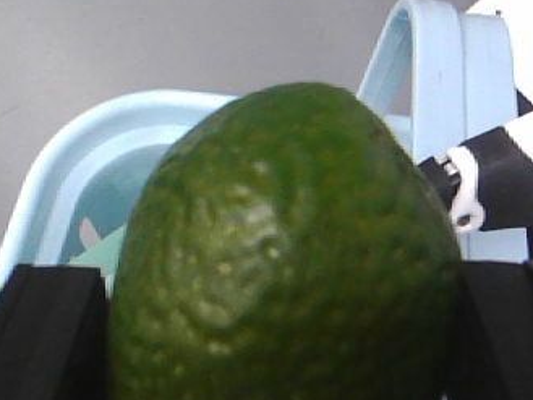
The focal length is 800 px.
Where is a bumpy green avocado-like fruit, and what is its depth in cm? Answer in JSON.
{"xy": [285, 284], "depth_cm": 10.0}
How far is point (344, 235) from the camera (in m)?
0.10
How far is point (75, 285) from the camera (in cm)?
11.1
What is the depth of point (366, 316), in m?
0.10
